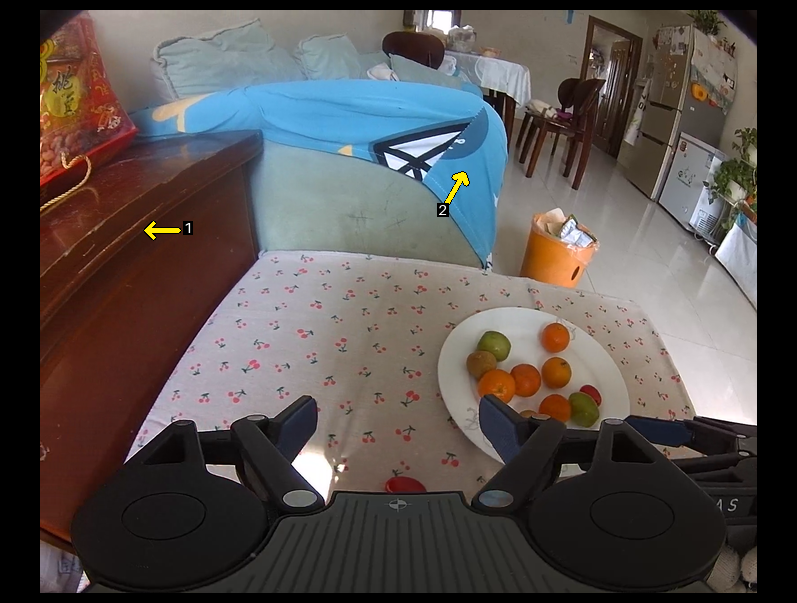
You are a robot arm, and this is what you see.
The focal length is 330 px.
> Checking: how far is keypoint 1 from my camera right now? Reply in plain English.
Keypoint 1 lies at roughly 220 millimetres from the camera.
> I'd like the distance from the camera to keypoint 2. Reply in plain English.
The range from the camera to keypoint 2 is 353 millimetres.
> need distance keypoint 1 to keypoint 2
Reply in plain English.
Taking depth into account, keypoint 1 and keypoint 2 are 331 millimetres apart.
